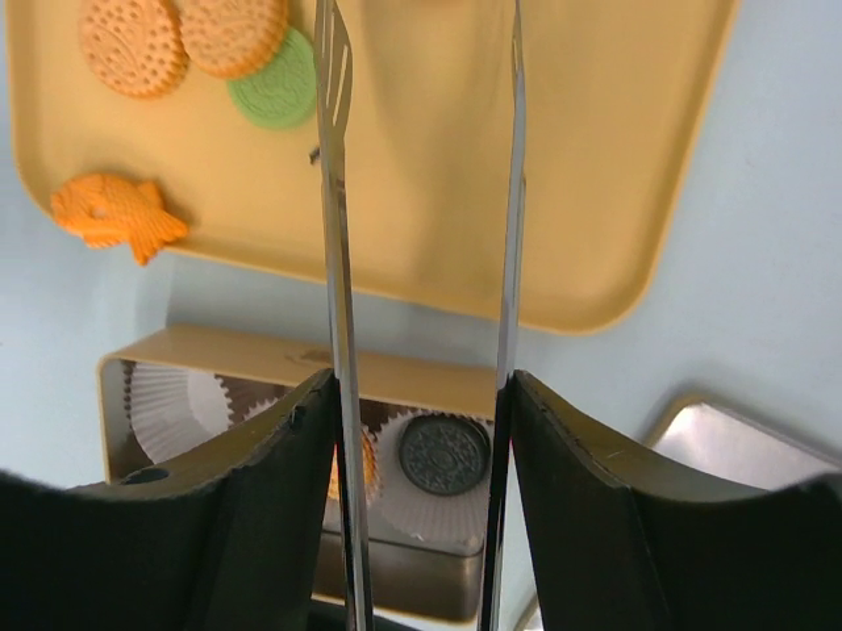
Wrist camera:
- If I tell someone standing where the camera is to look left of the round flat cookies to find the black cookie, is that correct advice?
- No
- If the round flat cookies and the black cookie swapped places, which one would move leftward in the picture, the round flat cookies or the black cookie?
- The black cookie
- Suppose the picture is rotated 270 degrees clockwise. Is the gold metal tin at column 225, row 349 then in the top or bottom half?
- Bottom
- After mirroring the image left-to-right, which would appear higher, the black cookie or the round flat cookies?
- The round flat cookies
